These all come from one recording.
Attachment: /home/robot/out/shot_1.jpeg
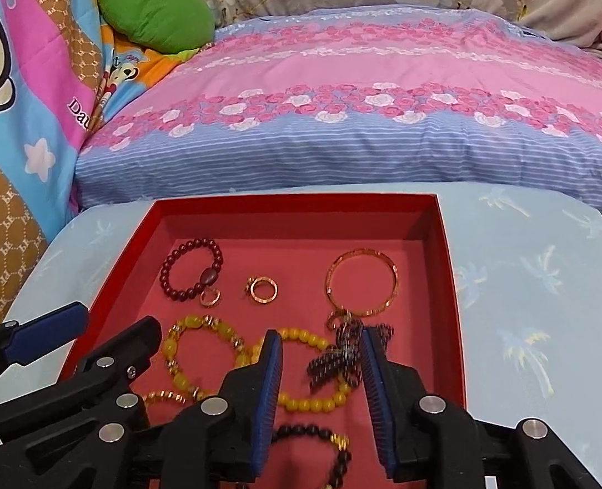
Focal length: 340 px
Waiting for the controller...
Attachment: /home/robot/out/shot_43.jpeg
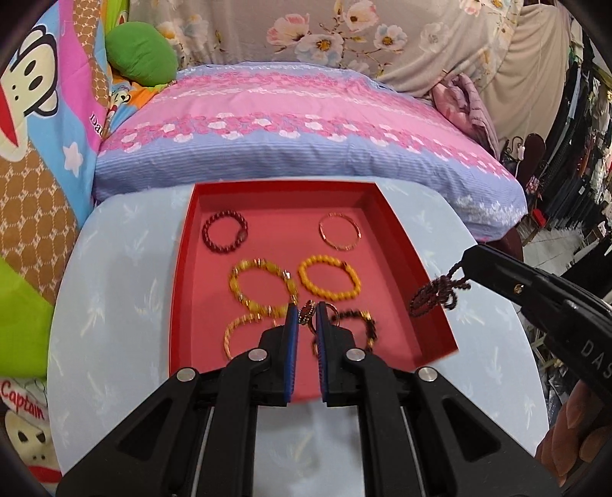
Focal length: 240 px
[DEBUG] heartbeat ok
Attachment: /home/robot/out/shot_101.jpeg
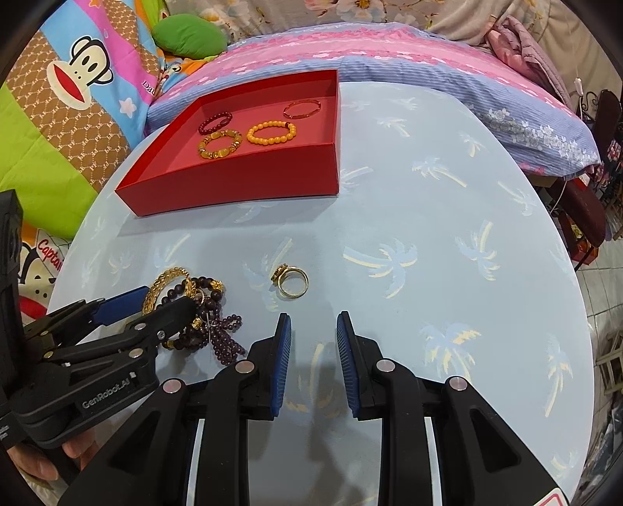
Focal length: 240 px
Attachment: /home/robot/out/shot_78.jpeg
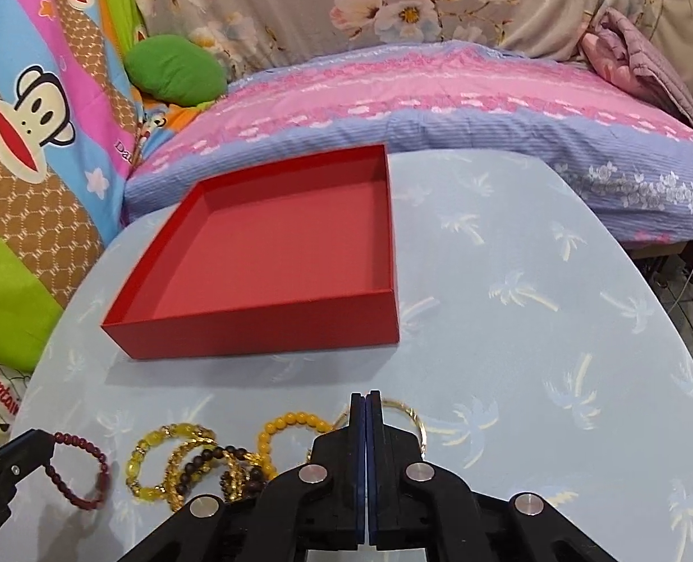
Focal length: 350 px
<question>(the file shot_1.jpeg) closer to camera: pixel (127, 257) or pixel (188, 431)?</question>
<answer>That's pixel (188, 431).</answer>
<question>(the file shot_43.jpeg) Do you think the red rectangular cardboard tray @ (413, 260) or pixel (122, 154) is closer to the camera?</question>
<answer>The nearer one is the red rectangular cardboard tray @ (413, 260).</answer>
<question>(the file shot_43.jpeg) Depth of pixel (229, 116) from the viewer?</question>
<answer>Estimated at 42.4 cm.</answer>
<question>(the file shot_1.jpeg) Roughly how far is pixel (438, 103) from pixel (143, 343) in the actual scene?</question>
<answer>Straight line: 41.4 cm.</answer>
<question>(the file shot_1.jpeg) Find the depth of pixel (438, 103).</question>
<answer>Depth: 38.6 cm.</answer>
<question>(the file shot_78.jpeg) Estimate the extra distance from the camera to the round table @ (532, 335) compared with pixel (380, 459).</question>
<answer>13.2 cm more distance.</answer>
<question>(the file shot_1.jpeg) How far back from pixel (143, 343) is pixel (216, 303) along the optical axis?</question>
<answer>Close to 12.9 cm.</answer>
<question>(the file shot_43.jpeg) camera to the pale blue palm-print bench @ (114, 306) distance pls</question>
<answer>About 19.4 cm.</answer>
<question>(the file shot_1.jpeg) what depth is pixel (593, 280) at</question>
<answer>Approximately 21.3 cm.</answer>
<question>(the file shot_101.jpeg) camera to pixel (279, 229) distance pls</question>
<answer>Its depth is about 18.8 cm.</answer>
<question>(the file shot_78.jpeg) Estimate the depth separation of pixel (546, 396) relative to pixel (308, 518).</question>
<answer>11.4 cm.</answer>
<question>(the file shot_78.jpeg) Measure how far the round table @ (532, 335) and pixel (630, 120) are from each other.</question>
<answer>About 62.9 cm.</answer>
